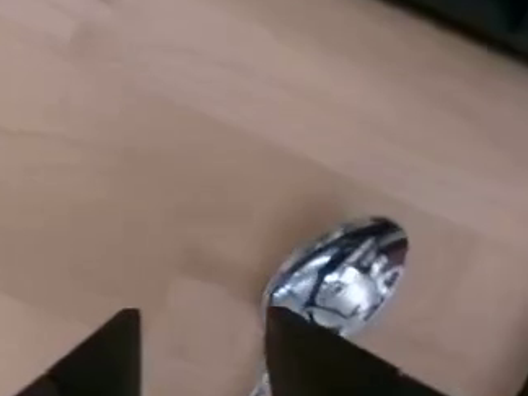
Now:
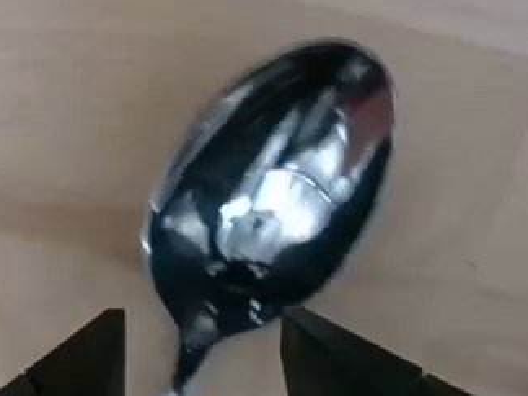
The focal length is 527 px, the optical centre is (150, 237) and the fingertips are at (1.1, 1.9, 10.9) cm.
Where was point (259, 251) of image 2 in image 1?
[335, 305]
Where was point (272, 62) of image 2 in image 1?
[352, 221]
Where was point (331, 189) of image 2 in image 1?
[375, 282]
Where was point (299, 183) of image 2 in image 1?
[359, 275]
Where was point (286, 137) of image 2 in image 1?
[352, 255]
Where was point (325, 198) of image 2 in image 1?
[372, 285]
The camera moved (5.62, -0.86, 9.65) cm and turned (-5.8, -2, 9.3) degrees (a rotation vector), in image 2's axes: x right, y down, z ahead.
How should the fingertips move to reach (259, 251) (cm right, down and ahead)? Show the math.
Match in image 1: (335, 305)
Lens distortion: small
With the camera's turn undone = (335, 305) rotated by (5.8, 2, -9.3) degrees = (359, 220)
Shift in x = 359 - 259 = 100 px
Pixels from centre = 359 - 150 = 209 px
Depth = (focal length * move right - pixels from centre * move ahead) / shift = (527 * 5.62 - 209 * 9.65) / 100 = (2961.74 - 2016.85) / 100 = 944.89 / 100 = 9.4 cm
Right of the camera = (x - centre x) * depth / focal length = (259 - 150) * 9.4 / 527 = 1.9 cm
Down from the camera = (y - centre y) * depth / focal length = (251 - 237) * 9.4 / 527 = 0.2 cm
From the fingertips = (right, down, depth) - fingertips = (1.9, 0.2, 9.4) - (1.1, 1.9, 10.9) = (0.8, -1.7, -1.5) cm
Would closing now pinch that exact spot? no
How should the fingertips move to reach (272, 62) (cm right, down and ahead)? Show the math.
Match in image 1: (352, 221)
Lens distortion: small
With the camera's turn undone = (352, 221) rotated by (5.8, 2, -9.3) degrees = (366, 132)
Shift in x = 366 - 272 = 94 px
Pixels from centre = 366 - 150 = 216 px
Depth = (focal length * move right - pixels from centre * move ahead) / shift = (527 * 5.62 - 216 * 9.65) / 94 = (2961.74 - 2084.4) / 94 = 877.34 / 94 = 9.3 cm
Right of the camera = (x - centre x) * depth / focal length = (272 - 150) * 9.3 / 527 = 2.2 cm
Down from the camera = (y - centre y) * depth / focal length = (62 - 237) * 9.3 / 527 = -3.1 cm
From the fingertips = (right, down, depth) - fingertips = (2.2, -3.1, 9.3) - (1.1, 1.9, 10.9) = (1.1, -5.0, -1.6) cm
Would closing now pinch that exact spot? no
